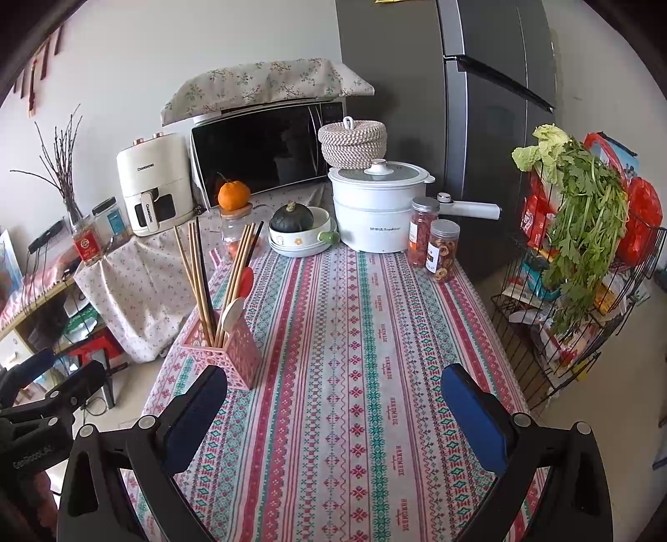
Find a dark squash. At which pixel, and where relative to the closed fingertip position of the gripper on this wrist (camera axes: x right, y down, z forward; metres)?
(292, 219), offset (-0.099, -0.205, 0.431)

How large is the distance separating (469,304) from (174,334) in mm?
803

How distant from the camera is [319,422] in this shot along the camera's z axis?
301 mm

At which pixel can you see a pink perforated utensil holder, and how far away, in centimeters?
(227, 355), 28.7 centimeters

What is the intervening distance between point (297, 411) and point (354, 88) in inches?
30.87

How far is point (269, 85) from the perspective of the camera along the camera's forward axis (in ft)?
1.598

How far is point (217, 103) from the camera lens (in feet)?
1.466

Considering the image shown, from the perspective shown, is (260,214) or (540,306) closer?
(540,306)

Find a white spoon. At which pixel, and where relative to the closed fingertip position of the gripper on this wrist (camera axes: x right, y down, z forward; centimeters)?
(231, 315), offset (-12.8, -1.0, 16.8)

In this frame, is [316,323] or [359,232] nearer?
[316,323]

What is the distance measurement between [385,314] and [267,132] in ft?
1.857

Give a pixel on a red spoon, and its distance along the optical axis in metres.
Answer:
(247, 280), 0.306 metres

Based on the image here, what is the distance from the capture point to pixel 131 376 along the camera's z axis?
0.695m

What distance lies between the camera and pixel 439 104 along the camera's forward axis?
51.5cm

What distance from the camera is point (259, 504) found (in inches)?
8.32

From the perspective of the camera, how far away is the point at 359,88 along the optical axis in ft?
1.822

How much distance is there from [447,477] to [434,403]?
106 millimetres

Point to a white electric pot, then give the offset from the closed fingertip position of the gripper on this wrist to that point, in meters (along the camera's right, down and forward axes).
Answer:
[375, 213], offset (0.082, -0.200, 0.375)

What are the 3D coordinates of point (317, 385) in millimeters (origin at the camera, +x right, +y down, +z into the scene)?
(-26, 129, 346)

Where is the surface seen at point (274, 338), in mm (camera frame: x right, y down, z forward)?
(-103, 76, 420)

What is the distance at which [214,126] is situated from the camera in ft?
1.641

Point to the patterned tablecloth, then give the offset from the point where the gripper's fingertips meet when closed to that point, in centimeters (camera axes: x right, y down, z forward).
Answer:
[354, 355], offset (2.9, 5.7, 25.4)

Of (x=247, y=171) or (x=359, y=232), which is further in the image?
(x=247, y=171)
